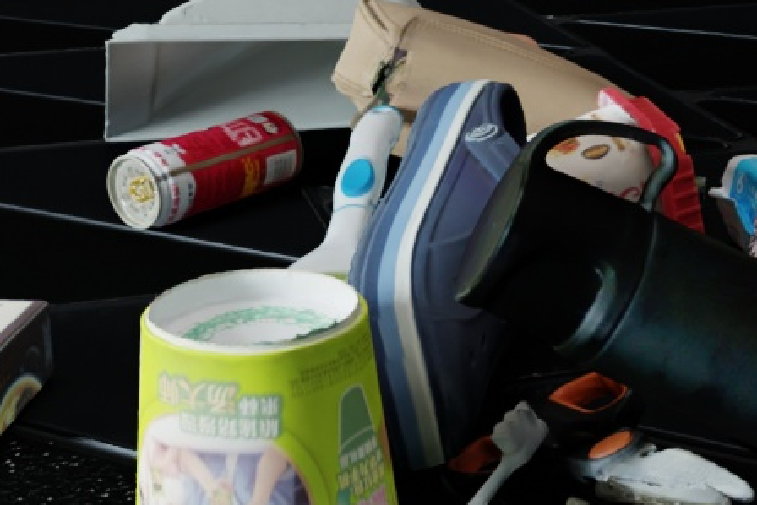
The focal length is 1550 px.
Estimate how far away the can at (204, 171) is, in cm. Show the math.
Opposite edges: (109, 200), (299, 138)
Physical size ≈ 13.4 cm
Apparent size = √((299 − 109)² + (200 − 138)²) = 200 px
Distance from the camera = focal length × physical size ÷ apparent size = 1550 × 13.4 ÷ 200 = 103.8 cm
